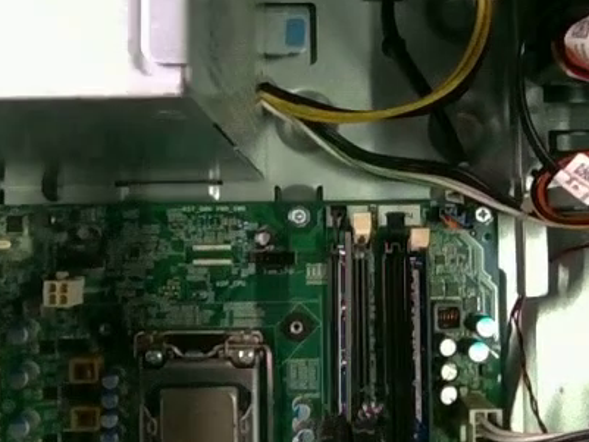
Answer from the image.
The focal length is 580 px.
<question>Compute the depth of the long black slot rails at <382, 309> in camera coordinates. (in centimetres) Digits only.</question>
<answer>22.3</answer>
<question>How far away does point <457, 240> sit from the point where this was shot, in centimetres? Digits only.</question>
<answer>22.8</answer>
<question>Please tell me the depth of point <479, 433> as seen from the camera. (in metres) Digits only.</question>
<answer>0.203</answer>
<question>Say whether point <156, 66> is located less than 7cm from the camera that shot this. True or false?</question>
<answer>false</answer>
